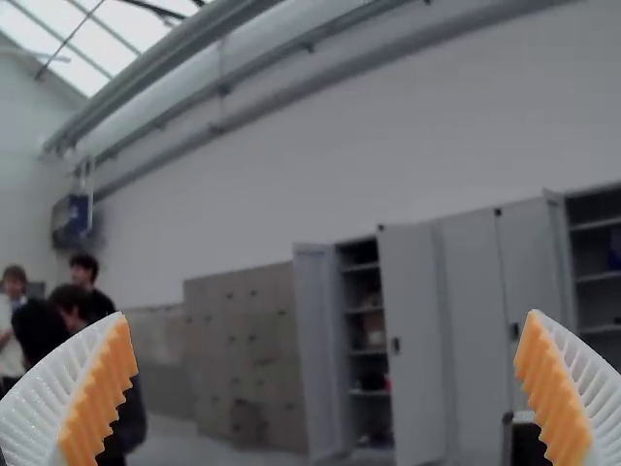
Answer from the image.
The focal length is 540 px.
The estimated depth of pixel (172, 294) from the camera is 20.8 ft.
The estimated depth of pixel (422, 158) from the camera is 14.1 ft.
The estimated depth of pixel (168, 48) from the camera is 17.4 ft.
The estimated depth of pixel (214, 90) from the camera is 20.3 ft.
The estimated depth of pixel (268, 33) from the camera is 17.9 ft.
